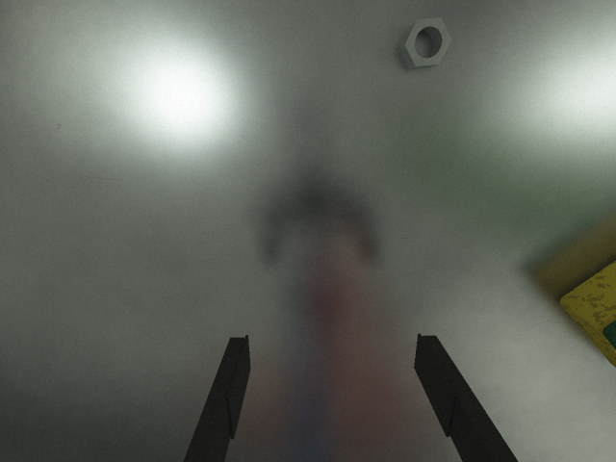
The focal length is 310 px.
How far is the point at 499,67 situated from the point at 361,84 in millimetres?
59

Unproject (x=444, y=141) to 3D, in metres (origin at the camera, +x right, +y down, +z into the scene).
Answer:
(0.063, -0.041, 0.142)

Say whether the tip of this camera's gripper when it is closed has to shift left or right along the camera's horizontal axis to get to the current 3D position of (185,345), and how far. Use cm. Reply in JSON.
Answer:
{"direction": "left", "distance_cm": 8.1}

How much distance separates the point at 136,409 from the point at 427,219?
21.0 centimetres

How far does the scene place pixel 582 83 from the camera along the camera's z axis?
0.134 meters

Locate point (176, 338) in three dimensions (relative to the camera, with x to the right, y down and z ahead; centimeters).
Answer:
(-7.5, 6.2, 17.7)

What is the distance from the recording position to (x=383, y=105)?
5.37 inches

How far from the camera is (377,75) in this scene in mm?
132

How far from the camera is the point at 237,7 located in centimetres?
12.3

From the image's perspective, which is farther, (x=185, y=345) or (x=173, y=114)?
(x=185, y=345)

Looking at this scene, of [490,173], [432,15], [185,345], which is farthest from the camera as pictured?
[185,345]

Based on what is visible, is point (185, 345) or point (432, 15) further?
point (185, 345)

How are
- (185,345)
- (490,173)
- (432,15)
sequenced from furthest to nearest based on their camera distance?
(185,345) → (490,173) → (432,15)

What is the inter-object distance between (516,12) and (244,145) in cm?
12.5

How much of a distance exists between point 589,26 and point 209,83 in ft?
0.524

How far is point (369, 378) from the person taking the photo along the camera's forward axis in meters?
0.188

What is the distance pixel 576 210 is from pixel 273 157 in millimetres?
152

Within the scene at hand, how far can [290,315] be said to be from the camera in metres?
0.173

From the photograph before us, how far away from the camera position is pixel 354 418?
0.199m

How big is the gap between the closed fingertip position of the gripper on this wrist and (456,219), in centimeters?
9.0

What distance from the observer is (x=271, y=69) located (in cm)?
13.1

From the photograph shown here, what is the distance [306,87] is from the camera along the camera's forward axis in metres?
0.134

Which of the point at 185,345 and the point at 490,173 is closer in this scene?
the point at 490,173

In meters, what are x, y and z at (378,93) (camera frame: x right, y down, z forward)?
(0.031, -0.060, 0.135)

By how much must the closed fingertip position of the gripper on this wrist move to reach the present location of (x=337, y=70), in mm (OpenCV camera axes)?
(3, -116, 9)

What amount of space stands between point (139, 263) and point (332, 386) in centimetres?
13.3
